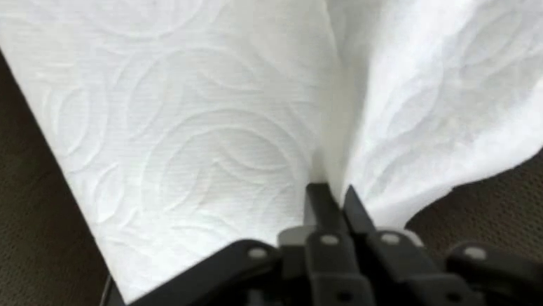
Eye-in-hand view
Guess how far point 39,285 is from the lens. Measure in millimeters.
Approximately 323 millimeters
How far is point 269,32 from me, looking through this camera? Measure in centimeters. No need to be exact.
Approximately 18 centimeters
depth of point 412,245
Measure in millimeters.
Approximately 128 millimeters
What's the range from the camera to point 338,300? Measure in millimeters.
Approximately 97 millimeters
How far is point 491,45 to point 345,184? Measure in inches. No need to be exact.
Approximately 3 inches
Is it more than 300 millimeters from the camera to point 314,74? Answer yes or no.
No
